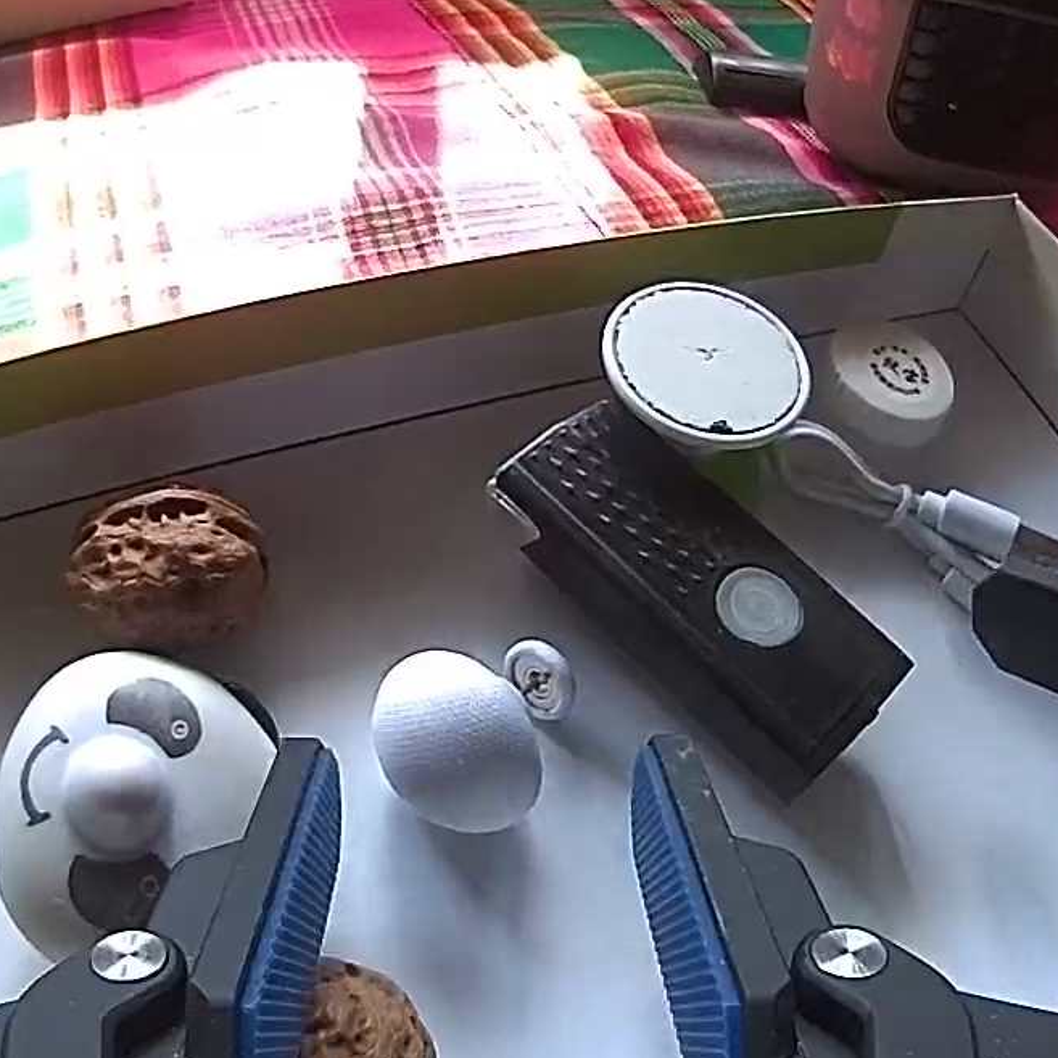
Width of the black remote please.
about 0.028 meters

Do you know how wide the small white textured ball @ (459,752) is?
about 0.021 meters

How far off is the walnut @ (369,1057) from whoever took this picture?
about 0.095 meters

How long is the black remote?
about 0.064 meters

